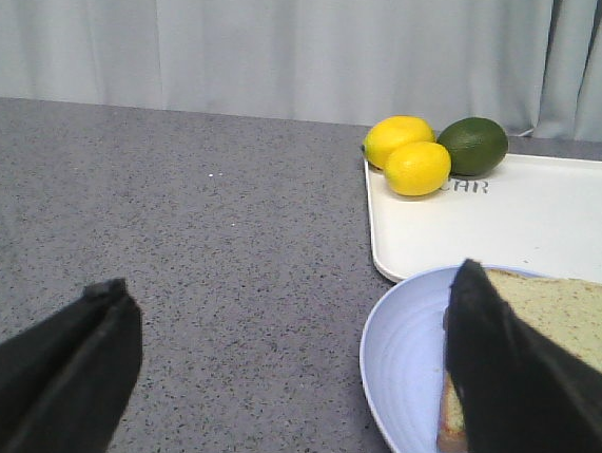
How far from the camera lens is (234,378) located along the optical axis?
354mm

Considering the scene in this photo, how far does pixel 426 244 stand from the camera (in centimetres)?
49.3

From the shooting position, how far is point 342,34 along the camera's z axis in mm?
673

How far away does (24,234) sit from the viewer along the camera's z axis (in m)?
0.476

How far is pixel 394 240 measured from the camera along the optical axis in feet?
1.630

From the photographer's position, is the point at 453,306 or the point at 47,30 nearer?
the point at 453,306

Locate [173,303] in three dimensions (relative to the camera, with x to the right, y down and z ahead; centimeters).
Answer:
(-10.0, 6.0, 41.1)

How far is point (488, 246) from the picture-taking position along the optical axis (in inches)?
19.56

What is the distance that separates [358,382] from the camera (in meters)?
0.357

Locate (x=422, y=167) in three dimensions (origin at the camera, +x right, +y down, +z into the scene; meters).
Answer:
(0.126, -0.061, 0.535)

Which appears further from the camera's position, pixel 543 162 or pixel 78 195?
pixel 543 162

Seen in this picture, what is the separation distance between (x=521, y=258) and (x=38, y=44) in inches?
26.00

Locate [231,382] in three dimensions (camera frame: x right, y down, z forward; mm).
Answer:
(-46, 104, 351)

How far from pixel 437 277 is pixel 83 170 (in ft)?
1.323

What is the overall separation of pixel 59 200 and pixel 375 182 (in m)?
0.336

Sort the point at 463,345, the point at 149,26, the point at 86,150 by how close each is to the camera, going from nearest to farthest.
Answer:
the point at 463,345
the point at 86,150
the point at 149,26

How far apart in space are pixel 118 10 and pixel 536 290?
23.53 inches

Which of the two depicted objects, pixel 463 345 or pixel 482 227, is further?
pixel 482 227

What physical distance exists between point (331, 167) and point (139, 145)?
0.787ft

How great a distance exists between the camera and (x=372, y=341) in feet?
1.169

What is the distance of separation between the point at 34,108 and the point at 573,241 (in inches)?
27.29

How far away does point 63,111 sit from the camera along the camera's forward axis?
71.8 centimetres

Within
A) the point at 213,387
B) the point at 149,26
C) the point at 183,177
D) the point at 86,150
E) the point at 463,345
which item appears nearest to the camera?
the point at 463,345
